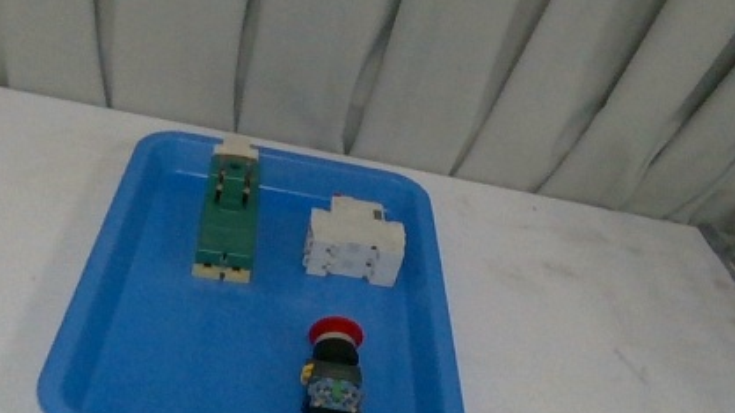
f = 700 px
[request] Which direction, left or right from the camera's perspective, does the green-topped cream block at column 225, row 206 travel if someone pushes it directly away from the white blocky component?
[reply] Left
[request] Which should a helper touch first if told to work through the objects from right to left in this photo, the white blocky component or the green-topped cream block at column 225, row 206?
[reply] The white blocky component
